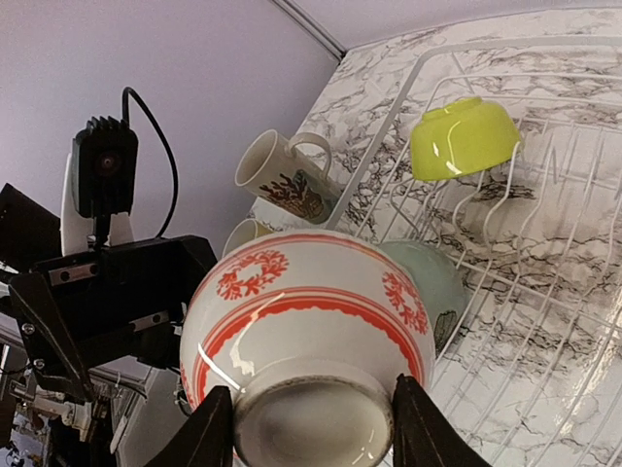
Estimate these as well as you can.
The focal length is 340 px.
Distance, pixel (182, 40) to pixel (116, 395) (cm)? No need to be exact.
108 centimeters
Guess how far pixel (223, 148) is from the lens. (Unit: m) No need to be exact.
0.74 meters
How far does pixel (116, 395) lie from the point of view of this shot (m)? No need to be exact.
0.92 meters
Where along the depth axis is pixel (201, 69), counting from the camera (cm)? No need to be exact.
67 centimeters
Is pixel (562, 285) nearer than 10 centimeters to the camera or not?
No
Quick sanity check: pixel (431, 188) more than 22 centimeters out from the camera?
Yes
